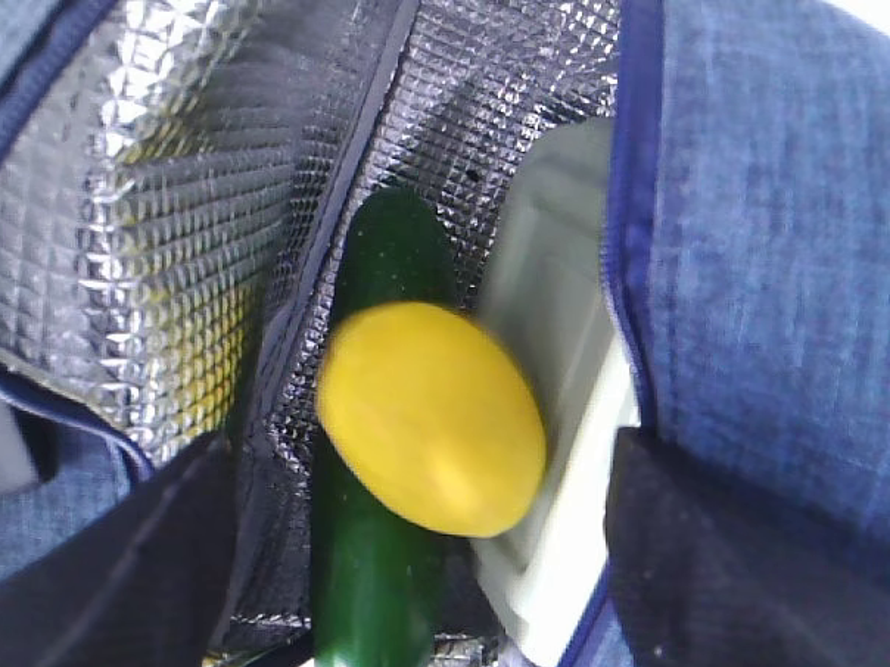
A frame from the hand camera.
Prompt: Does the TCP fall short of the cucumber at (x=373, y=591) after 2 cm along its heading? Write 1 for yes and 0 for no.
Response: 1

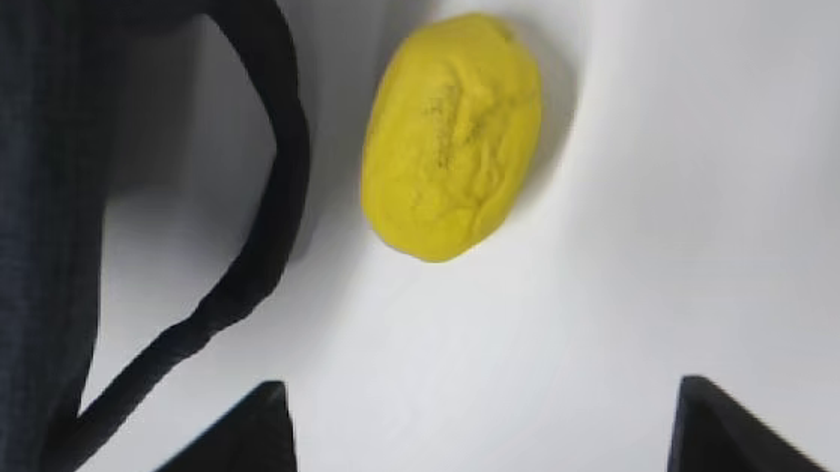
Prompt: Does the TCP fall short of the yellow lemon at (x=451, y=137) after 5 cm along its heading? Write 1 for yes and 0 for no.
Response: 1

